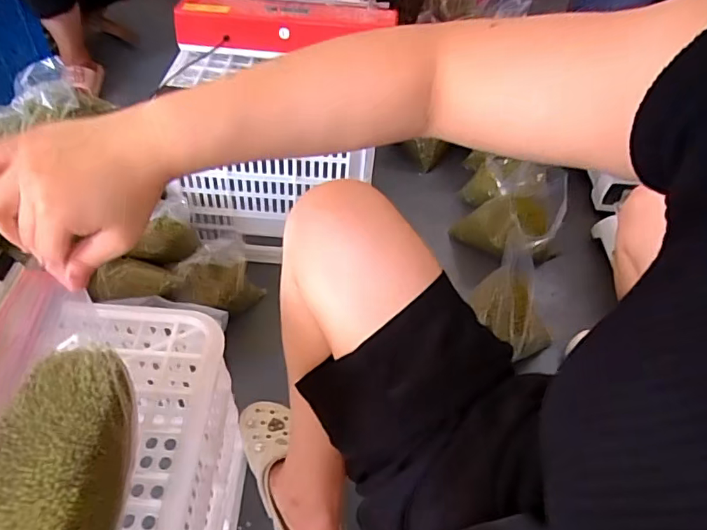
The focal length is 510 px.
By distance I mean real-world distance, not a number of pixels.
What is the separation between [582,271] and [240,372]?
0.763m

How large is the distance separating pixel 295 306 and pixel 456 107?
0.296 metres

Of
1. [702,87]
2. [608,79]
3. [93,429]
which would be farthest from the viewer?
[93,429]

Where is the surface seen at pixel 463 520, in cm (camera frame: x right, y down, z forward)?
(7.8, 18.3, 36.9)

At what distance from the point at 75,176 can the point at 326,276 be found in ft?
0.926

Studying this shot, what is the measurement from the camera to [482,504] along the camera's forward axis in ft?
1.216

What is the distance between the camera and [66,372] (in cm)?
38.3

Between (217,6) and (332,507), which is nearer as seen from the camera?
(332,507)

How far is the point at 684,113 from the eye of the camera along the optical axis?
23.0 centimetres

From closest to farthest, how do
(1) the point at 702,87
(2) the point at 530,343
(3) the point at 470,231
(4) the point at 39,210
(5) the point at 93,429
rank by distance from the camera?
1. (1) the point at 702,87
2. (4) the point at 39,210
3. (5) the point at 93,429
4. (2) the point at 530,343
5. (3) the point at 470,231

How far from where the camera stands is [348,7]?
102.2 cm

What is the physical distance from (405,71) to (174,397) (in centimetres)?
38.8

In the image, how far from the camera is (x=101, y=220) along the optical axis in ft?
1.037

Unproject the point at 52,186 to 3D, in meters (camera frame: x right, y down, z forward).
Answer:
(-0.186, -0.048, 0.301)

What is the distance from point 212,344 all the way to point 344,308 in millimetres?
160

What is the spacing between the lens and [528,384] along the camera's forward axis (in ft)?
1.651

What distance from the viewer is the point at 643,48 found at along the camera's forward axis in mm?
256

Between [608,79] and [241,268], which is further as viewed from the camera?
[241,268]

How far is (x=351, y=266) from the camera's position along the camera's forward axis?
535mm

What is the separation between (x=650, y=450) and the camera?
0.221m

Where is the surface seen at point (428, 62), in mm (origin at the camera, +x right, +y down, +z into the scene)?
(49, -136, 345)

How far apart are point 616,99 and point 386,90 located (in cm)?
14.7
